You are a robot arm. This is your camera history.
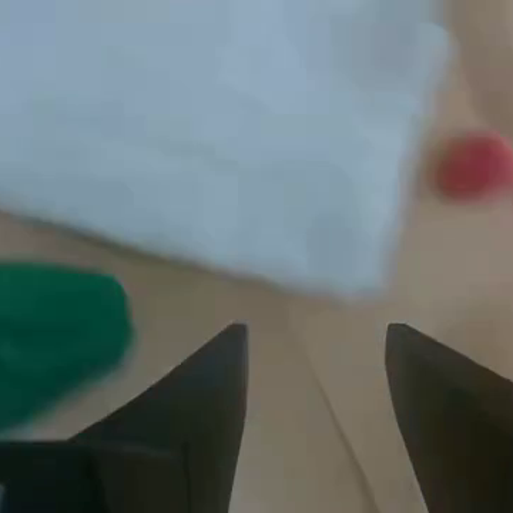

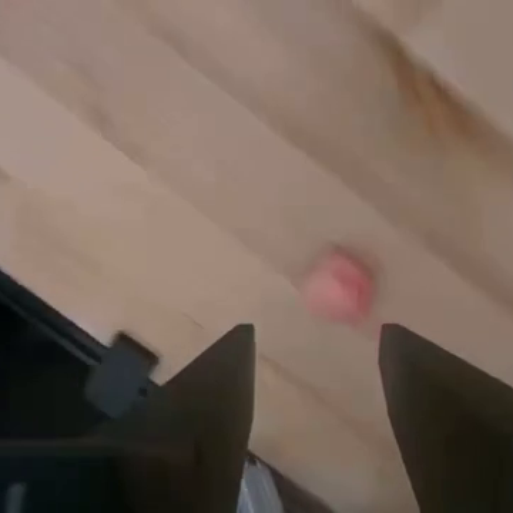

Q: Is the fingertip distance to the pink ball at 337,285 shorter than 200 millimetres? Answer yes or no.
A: Yes
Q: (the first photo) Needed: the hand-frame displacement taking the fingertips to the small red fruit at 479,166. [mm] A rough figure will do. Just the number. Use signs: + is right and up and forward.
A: +65, +27, +82
